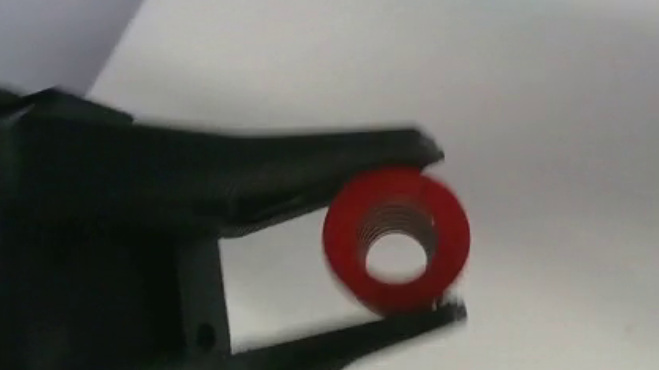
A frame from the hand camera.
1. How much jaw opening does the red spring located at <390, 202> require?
1.1 in
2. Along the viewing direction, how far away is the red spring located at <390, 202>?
4.7 in
